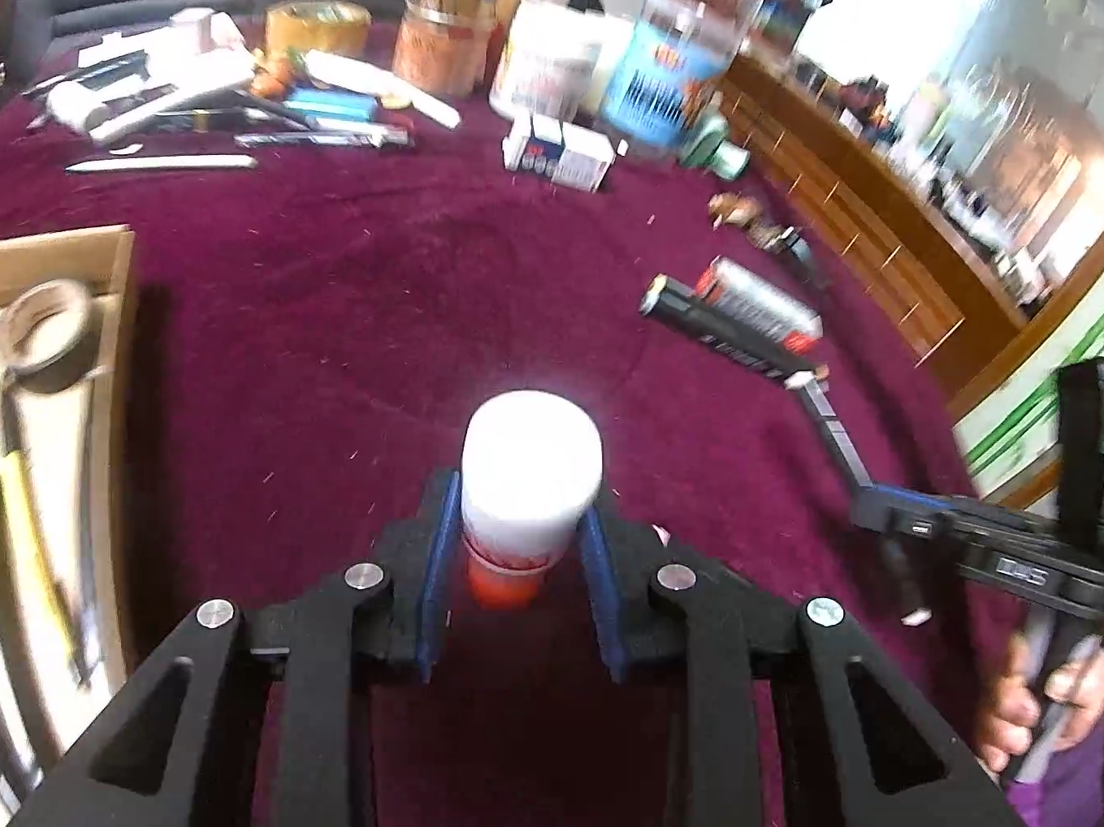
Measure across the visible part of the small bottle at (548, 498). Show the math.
True size ≈ 2.7 cm
Edges: (461, 498), (596, 498)
Size in the image = 596 - 461 = 135 px
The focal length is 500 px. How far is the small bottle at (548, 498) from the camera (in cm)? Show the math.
Distance from the camera = focal length · true size / size in the image = 500 · 2.7 / 135 = 10.0 cm
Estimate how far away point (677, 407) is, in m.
0.261
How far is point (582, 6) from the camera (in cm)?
128.0
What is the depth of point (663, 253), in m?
0.359
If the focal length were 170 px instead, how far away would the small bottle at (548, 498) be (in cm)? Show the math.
Distance from the camera = focal length · true size / size in the image = 170 · 2.7 / 135 = 3.4 cm
